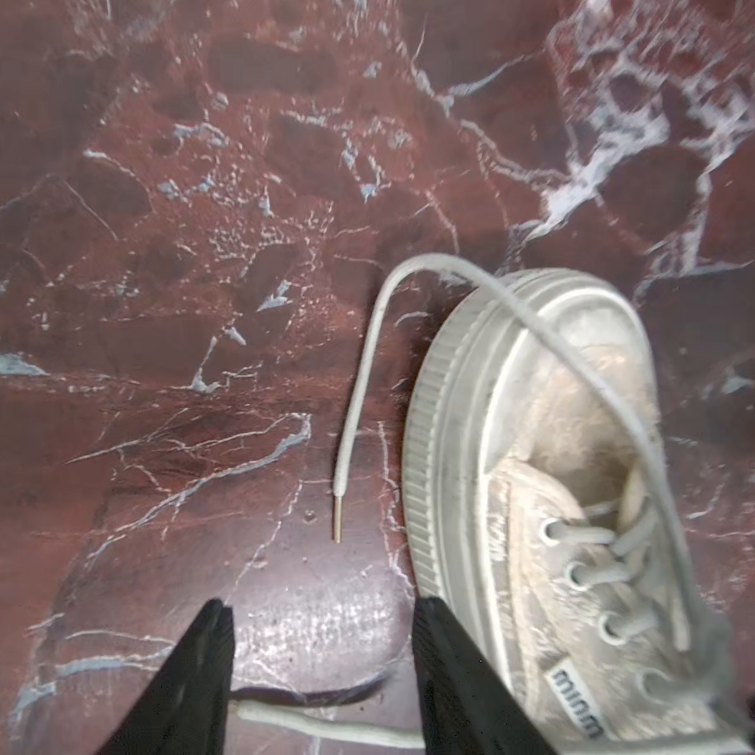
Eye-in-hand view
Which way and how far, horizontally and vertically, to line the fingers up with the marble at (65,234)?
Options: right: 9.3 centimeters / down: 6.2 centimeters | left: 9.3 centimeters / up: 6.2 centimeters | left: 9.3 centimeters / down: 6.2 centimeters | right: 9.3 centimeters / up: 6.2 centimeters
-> left: 9.3 centimeters / up: 6.2 centimeters
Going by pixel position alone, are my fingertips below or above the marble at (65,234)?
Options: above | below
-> below
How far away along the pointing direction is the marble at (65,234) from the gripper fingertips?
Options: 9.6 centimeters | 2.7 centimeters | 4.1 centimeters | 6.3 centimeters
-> 9.6 centimeters
